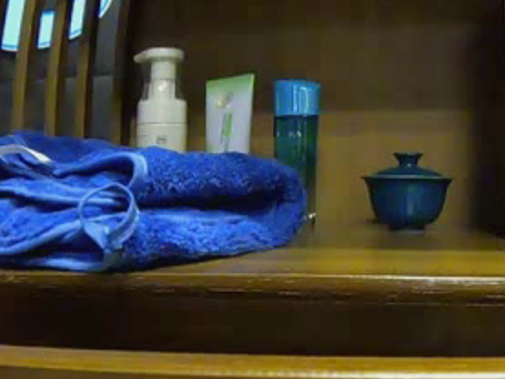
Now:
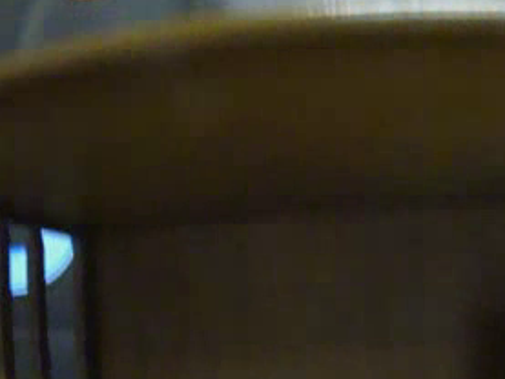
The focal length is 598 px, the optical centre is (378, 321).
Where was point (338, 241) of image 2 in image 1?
out of view
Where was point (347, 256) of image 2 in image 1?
out of view
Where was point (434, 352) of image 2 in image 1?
[438, 30]
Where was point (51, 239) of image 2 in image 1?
out of view
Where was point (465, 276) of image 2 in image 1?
out of view
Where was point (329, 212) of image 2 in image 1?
out of view
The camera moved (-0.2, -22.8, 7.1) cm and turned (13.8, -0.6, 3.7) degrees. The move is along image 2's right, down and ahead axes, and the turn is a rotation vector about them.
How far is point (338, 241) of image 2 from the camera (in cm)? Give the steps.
In image 1: out of view, so can't triangulate
Depth by eye: about 51.4 cm
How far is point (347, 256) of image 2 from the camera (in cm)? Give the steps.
In image 1: out of view, so can't triangulate
Depth by eye: about 51.4 cm
